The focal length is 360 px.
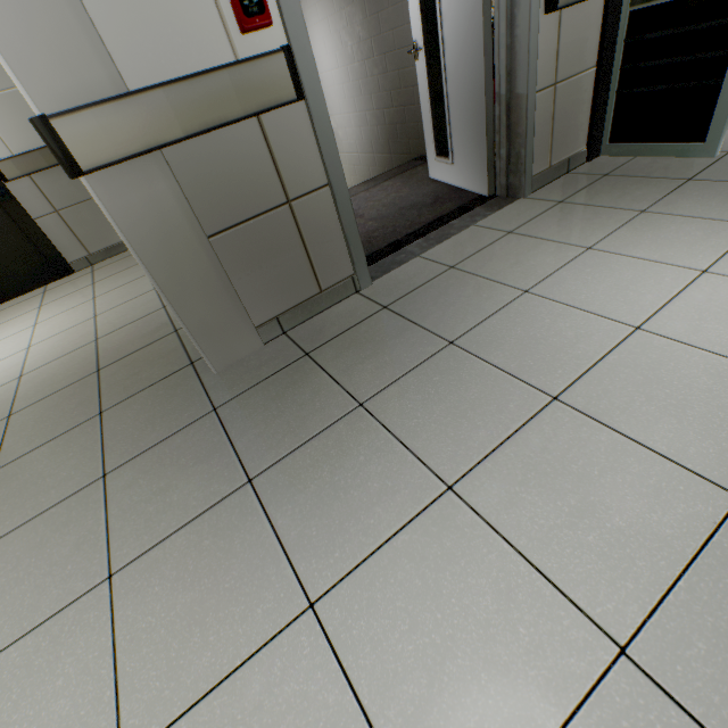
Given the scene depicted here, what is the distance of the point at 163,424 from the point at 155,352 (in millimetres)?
755

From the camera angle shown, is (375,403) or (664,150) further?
(664,150)

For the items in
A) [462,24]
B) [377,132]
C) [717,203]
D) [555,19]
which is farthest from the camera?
[377,132]

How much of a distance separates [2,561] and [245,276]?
4.71 feet

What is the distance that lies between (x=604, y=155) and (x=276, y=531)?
139 inches

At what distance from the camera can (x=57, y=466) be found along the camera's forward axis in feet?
5.40

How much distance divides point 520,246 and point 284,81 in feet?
4.81

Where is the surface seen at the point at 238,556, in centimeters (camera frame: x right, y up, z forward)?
(-38, -59, 111)

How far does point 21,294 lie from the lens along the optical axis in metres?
4.00

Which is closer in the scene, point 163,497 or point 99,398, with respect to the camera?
point 163,497

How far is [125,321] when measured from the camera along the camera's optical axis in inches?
108

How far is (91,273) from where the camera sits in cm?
399

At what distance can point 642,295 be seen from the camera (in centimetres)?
155

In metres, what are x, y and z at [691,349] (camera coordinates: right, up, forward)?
(1.15, 0.05, 1.28)

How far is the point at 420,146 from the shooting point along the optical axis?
4.28m

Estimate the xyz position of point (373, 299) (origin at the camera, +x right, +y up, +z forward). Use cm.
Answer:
(6, 37, 208)

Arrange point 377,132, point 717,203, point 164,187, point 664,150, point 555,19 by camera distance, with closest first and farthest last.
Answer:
1. point 164,187
2. point 717,203
3. point 555,19
4. point 664,150
5. point 377,132

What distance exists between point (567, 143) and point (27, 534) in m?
3.81

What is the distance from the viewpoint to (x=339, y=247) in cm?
201

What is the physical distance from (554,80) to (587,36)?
35 centimetres

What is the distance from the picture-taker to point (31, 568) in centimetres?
127

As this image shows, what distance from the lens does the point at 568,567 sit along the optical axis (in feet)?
2.91

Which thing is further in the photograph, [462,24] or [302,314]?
[462,24]
